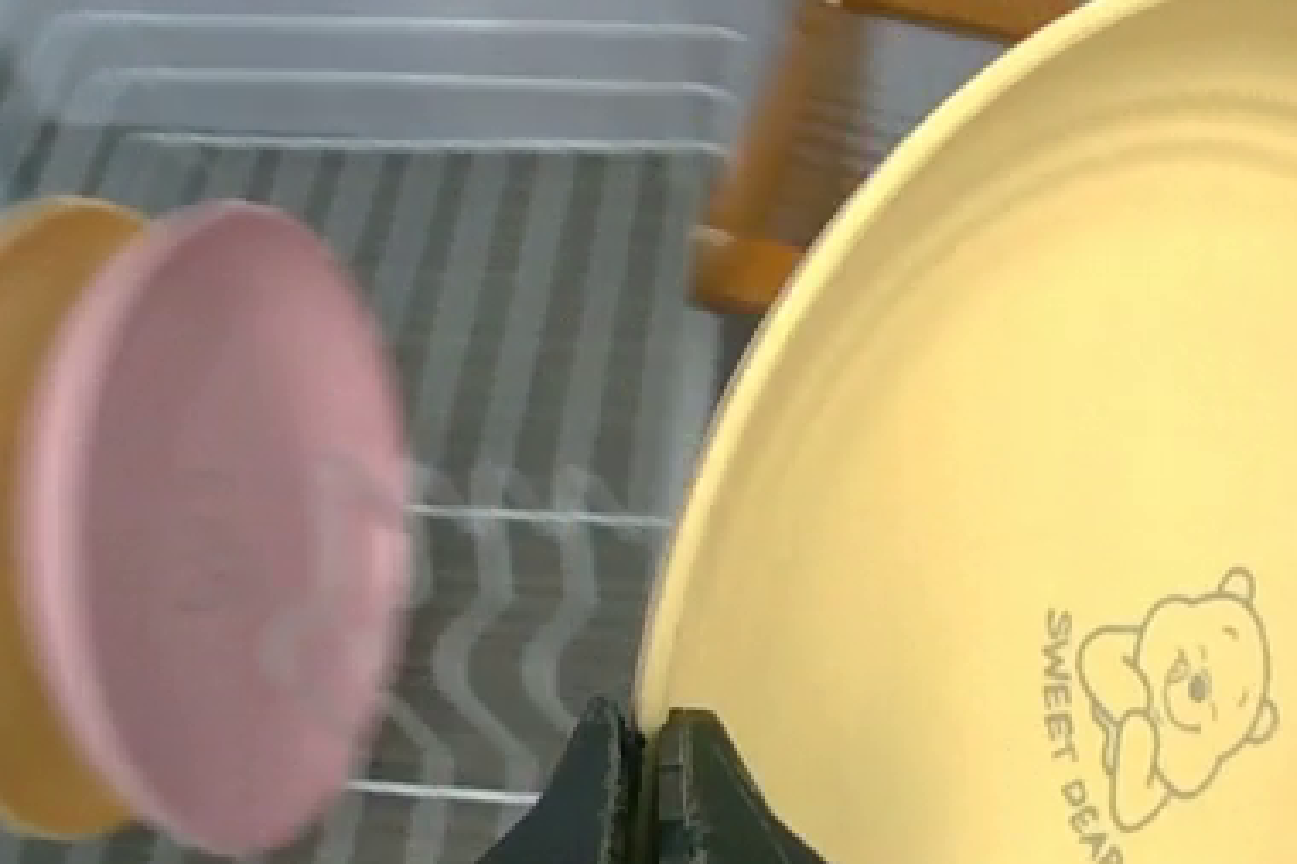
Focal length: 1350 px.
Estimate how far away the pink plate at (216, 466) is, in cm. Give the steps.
True size ~ 19.5 cm
Opposite edges: (215, 203), (215, 852)
Size in the image = 852 - 203 = 649 px
Depth = focal length * true size / size in the image = 1350 * 19.5 / 649 = 40.6 cm
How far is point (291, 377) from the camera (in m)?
0.463
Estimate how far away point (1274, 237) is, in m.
0.191
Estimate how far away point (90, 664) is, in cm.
36.3
